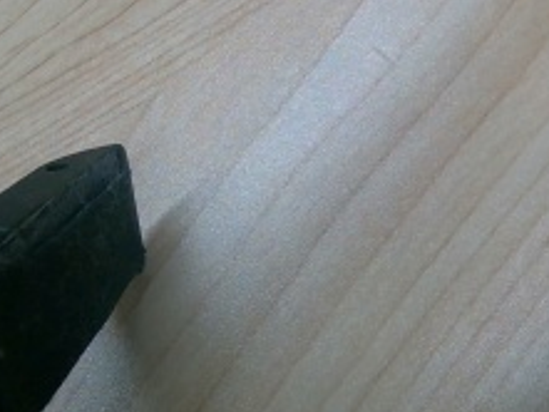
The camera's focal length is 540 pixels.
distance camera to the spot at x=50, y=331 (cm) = 6.9
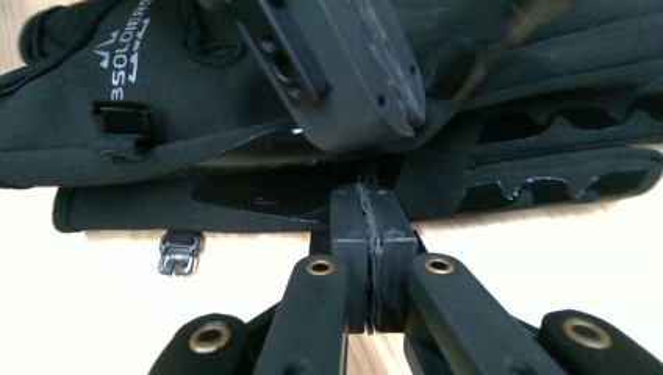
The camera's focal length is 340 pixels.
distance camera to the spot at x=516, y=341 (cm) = 4.9
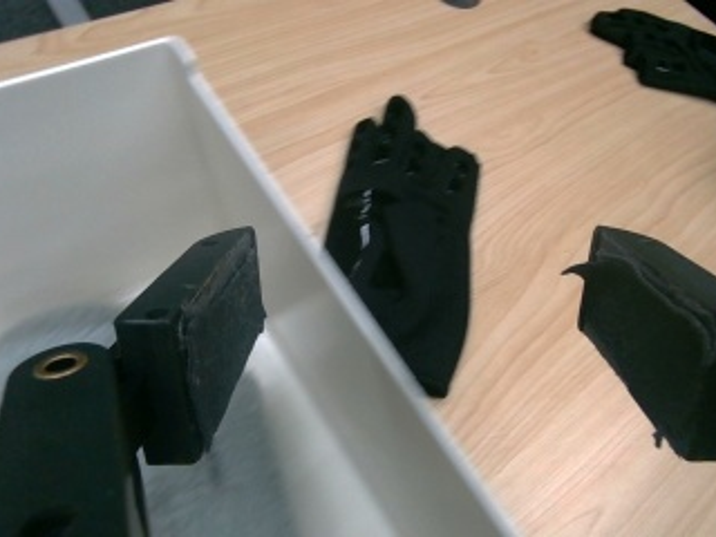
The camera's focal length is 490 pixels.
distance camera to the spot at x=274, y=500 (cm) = 23.8
